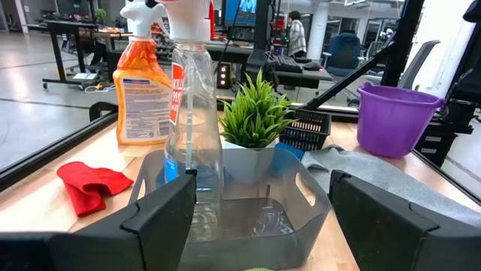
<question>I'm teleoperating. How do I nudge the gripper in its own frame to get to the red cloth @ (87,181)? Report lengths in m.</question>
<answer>Left by 0.216 meters, then down by 0.106 meters, then forward by 0.184 meters.</answer>
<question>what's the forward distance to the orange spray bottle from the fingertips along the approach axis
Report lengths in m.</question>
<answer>0.365 meters.</answer>
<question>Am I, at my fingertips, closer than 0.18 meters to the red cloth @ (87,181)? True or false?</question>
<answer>False.</answer>
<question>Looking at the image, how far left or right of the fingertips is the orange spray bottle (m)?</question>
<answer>Left by 0.197 meters.</answer>
